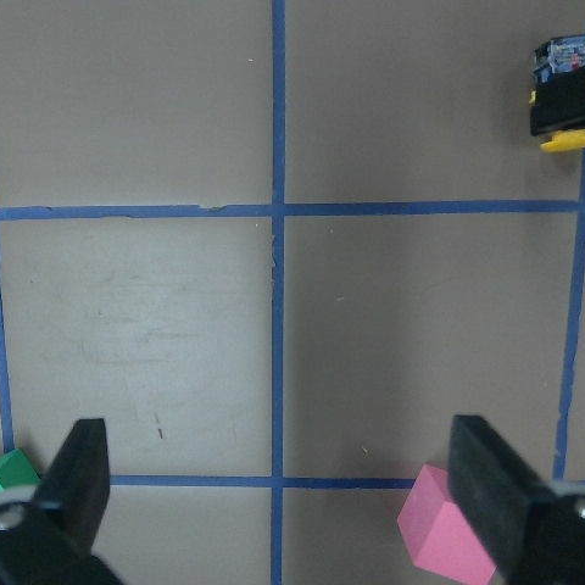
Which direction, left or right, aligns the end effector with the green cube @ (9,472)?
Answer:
Left.
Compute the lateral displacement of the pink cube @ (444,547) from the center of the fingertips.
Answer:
14 cm to the right.
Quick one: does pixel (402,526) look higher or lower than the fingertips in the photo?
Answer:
Lower.
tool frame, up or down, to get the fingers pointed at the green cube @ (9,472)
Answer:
Down.
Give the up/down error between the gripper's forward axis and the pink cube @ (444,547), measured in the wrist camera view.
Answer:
21 cm down.
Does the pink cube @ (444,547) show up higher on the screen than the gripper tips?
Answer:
No.
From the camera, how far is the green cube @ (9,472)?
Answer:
49 cm.
